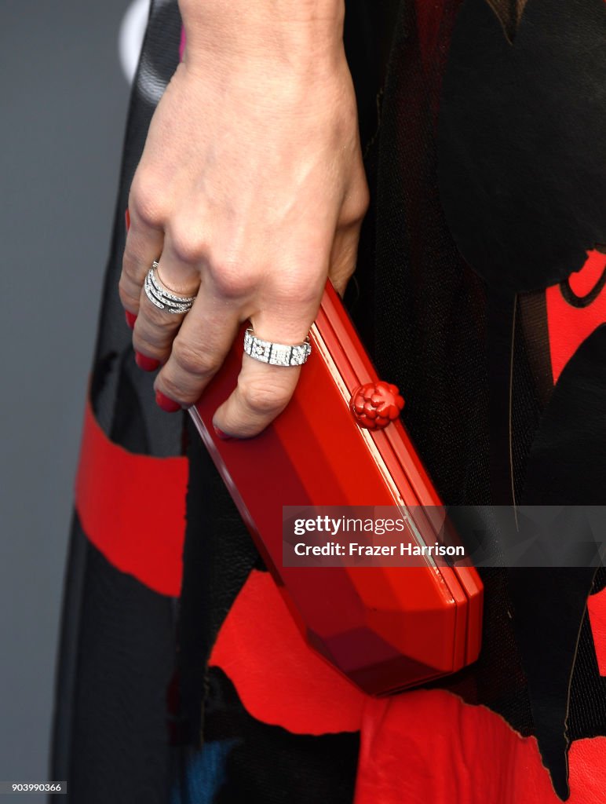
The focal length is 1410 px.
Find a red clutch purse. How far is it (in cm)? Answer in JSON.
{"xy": [347, 473], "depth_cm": 45.9}
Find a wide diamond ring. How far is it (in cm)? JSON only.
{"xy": [275, 350], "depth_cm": 45.7}
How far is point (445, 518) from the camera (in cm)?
46.2
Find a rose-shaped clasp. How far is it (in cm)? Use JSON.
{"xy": [376, 404], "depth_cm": 45.4}
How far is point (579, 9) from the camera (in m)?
0.42
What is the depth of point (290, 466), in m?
0.47
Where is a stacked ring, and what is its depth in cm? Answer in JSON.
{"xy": [166, 295], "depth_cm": 46.6}
